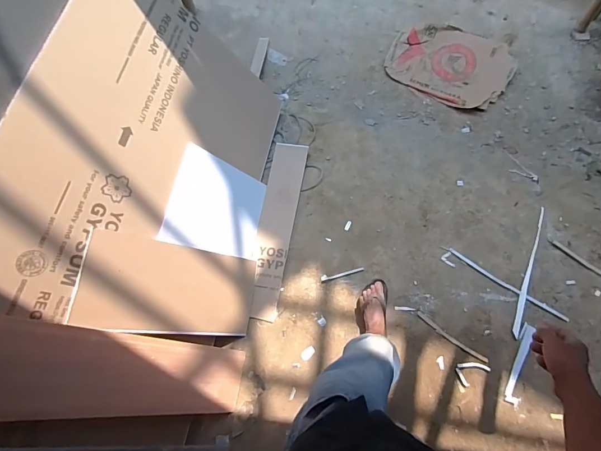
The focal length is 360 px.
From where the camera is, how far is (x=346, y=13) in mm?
2199

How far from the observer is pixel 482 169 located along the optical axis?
1593 millimetres

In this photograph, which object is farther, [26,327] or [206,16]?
[206,16]

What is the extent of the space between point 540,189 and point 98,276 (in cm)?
181.3

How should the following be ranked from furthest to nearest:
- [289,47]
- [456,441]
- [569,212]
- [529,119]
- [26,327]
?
[289,47], [529,119], [569,212], [456,441], [26,327]

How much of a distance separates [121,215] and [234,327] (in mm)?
579

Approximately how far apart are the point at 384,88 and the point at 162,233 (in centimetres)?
141.9

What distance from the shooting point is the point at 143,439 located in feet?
4.290

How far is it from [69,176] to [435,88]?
1767 millimetres

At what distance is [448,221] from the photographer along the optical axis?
1.504 m

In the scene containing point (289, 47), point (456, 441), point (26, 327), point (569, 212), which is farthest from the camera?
point (289, 47)

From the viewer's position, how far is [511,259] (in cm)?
139.1

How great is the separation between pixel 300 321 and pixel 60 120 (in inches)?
40.41

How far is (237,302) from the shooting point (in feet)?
4.803

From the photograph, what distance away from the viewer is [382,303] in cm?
132.4

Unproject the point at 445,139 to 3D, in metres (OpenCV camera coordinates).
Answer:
(0.760, -0.450, 1.800)

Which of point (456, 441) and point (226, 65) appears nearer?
point (456, 441)

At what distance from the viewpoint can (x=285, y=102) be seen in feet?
6.461

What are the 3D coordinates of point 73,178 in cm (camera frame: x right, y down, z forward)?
(-64.6, -13.4, 110.2)

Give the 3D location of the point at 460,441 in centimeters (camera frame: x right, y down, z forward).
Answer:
(57.8, 77.8, 123.3)

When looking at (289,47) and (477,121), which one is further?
(289,47)

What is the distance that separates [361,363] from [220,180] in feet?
3.123

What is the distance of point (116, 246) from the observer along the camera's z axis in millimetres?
1205
